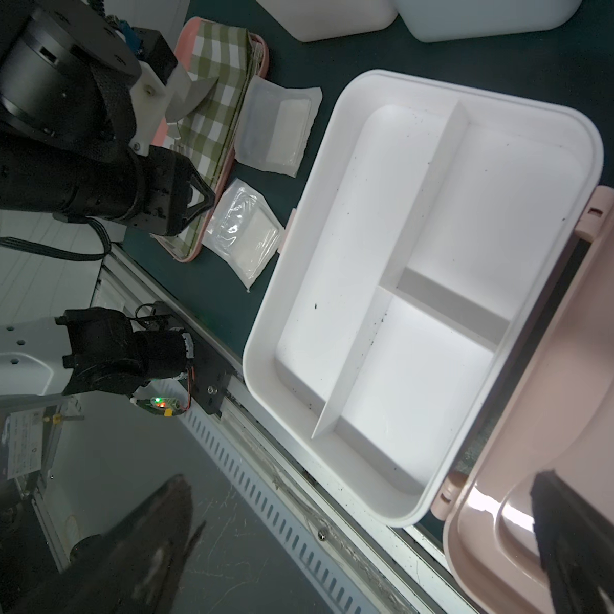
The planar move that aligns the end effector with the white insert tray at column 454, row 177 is 2in right and 2in up.
